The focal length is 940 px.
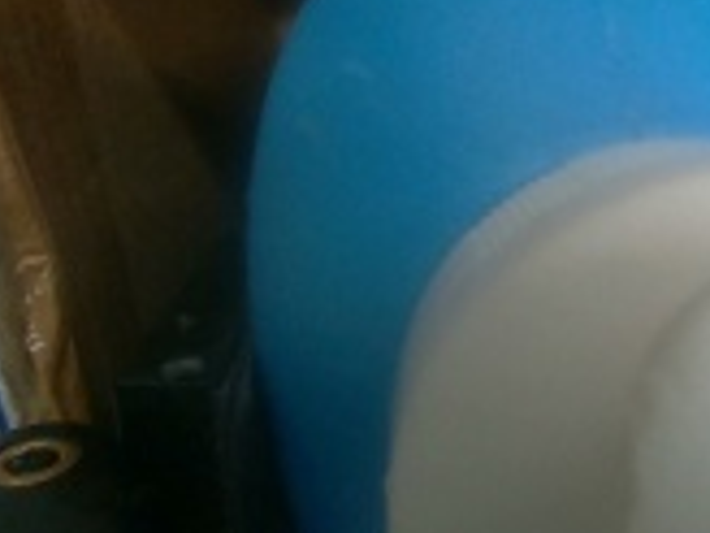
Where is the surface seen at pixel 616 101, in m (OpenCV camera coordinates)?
(0.021, -0.013, 0.071)

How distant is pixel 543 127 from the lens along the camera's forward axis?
0.235ft

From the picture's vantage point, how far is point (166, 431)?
0.246 feet

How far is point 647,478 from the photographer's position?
0.052m

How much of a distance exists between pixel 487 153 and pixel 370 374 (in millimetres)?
20

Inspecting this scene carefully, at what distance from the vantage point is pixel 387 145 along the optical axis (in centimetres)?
7.6

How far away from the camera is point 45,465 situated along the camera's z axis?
73 mm

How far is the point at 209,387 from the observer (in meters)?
0.074

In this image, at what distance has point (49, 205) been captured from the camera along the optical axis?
80 mm

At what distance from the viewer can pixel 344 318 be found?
0.077m

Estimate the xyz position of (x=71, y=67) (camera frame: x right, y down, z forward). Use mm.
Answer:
(-27, -19, 93)

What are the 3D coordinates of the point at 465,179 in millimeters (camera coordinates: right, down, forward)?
(9, -7, 73)

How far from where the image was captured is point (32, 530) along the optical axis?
6.7 cm

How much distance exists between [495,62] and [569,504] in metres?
0.036
